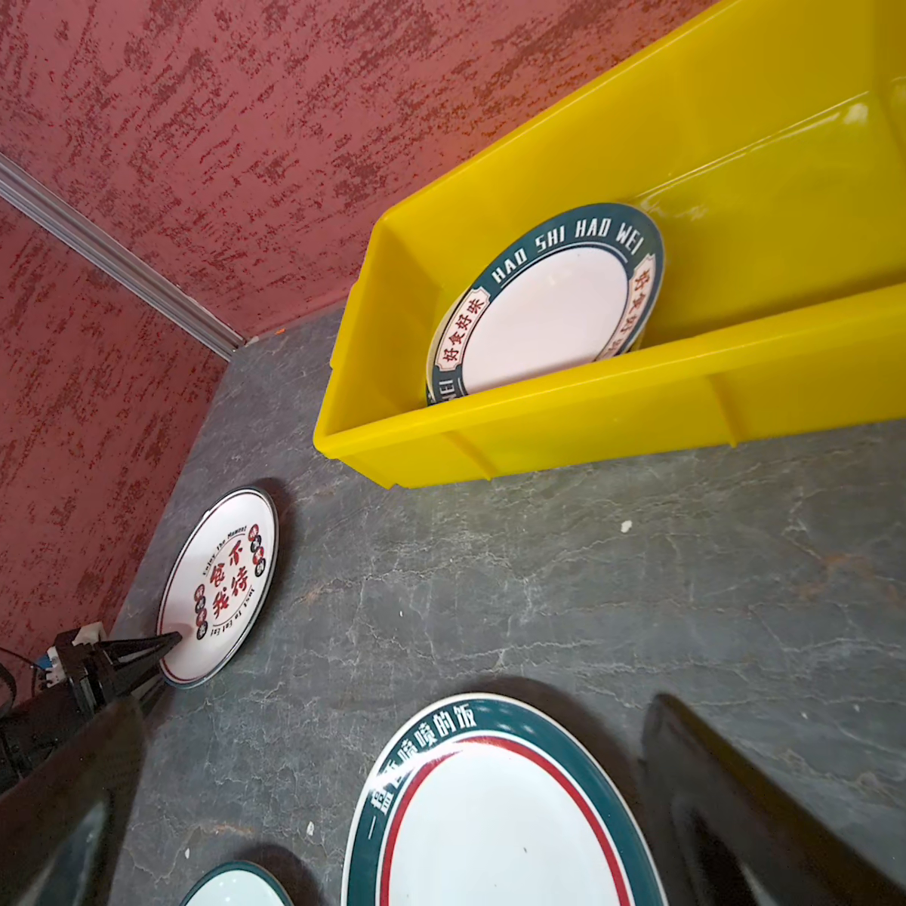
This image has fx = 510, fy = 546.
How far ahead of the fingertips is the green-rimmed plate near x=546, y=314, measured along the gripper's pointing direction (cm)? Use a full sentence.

The approach depth from the fingertips to the green-rimmed plate near x=546, y=314 is about 30.6 centimeters.

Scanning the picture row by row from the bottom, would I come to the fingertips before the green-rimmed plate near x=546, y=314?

Yes.

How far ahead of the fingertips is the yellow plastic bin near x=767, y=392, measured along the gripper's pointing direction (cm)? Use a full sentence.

The approach depth from the fingertips to the yellow plastic bin near x=767, y=392 is about 15.8 centimeters.

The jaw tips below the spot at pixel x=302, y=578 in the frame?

Yes.

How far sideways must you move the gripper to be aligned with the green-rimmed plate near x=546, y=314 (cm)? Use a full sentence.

The left/right gap between the gripper fingers and the green-rimmed plate near x=546, y=314 measures 11.5 centimeters to the right.

